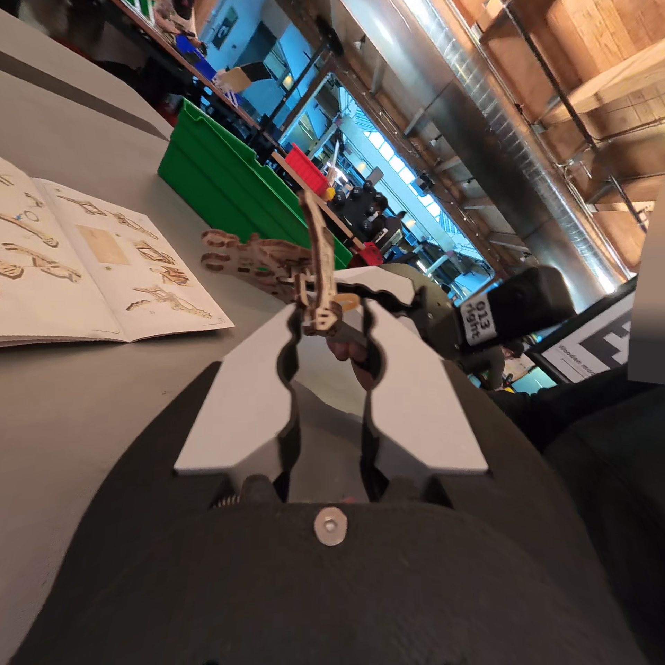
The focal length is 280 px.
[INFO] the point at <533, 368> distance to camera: 294 cm.
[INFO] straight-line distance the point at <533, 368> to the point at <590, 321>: 283 cm.
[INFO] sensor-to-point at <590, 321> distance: 61 cm.
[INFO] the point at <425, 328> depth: 22 cm.
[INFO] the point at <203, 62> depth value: 240 cm.
